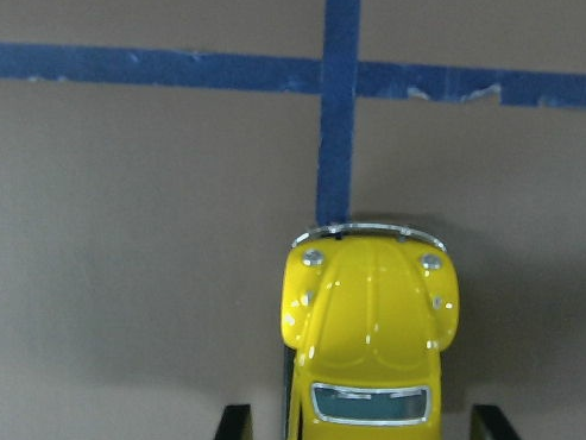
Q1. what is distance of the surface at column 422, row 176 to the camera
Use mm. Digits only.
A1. 162

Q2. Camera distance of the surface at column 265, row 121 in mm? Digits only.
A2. 161

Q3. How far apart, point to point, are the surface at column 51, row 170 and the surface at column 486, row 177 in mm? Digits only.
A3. 128

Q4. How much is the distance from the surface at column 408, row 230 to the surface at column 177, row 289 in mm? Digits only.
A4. 72

